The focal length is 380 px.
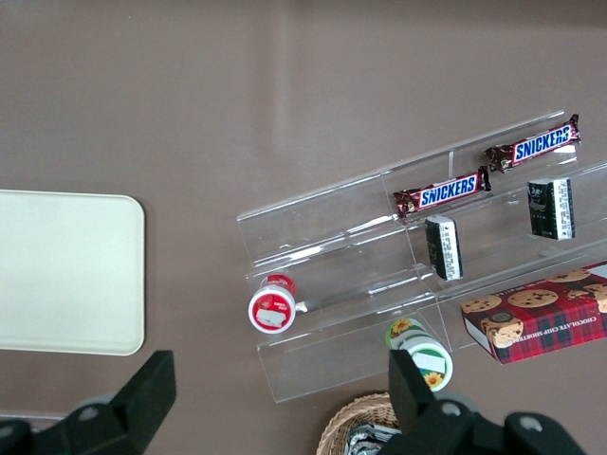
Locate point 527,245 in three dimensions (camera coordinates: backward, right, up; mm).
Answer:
(-579, 334, -31)

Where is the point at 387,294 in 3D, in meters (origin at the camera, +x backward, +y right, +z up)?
(-0.586, 0.122, -0.109)

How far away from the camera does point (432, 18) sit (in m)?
0.555

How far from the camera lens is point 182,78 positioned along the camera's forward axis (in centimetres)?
56.9

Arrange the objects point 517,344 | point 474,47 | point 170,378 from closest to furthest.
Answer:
point 170,378 < point 517,344 < point 474,47

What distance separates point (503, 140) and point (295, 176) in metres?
0.316

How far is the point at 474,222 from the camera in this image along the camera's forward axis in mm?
579

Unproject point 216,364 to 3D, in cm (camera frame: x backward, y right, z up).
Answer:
(-61.3, -15.0, -22.7)

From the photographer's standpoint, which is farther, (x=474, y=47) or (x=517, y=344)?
(x=474, y=47)

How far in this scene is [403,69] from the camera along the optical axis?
0.563 m

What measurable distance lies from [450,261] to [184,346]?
1.420 ft

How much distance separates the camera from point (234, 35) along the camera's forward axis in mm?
560

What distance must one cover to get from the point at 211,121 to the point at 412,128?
1.002 ft

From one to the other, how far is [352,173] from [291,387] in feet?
1.035

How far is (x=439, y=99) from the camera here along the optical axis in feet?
1.857

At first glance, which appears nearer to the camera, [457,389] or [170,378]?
[170,378]

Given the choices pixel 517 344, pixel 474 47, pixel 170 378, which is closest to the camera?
pixel 170 378

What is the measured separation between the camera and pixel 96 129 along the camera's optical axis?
581mm

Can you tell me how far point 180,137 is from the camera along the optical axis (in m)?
0.578

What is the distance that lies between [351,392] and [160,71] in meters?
0.585

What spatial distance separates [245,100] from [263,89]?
0.031 metres

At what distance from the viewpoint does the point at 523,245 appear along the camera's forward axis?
579 mm

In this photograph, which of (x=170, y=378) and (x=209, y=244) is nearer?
(x=170, y=378)
